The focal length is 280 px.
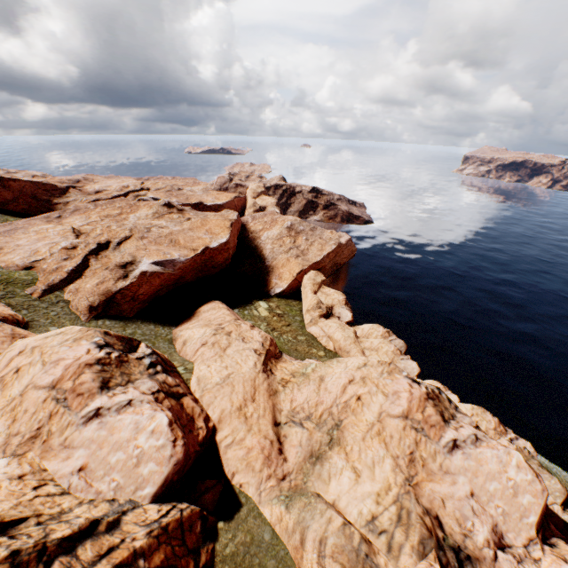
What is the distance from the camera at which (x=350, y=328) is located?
4003 centimetres

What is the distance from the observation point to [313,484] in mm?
20125

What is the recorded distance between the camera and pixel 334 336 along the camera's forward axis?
38344 mm

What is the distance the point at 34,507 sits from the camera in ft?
44.2

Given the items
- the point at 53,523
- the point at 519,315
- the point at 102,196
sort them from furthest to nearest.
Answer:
the point at 102,196, the point at 519,315, the point at 53,523

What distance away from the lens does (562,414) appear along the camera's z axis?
33.2 meters

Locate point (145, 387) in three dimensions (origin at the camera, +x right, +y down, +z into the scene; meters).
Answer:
(-9.91, 7.42, 20.39)

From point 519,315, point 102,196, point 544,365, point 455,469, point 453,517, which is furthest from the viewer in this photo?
point 102,196

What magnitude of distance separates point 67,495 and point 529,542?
28163mm

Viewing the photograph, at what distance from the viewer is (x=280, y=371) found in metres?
28.6

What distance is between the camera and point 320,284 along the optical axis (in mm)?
48812

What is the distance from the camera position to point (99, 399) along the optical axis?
18656mm

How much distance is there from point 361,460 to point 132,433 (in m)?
15.8

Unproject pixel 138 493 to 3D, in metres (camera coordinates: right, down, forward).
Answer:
(-8.26, 11.95, 16.17)

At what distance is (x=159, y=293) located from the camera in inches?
1540

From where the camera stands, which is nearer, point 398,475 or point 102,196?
point 398,475

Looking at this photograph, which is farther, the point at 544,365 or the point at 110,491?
the point at 544,365

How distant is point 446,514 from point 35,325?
130ft

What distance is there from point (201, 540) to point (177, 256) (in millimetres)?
32145

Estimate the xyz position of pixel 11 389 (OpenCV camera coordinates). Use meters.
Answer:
(-18.53, 7.16, 19.34)

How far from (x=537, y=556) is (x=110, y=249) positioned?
174 feet

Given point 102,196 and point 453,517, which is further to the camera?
point 102,196

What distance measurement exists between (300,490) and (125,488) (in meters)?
11.1
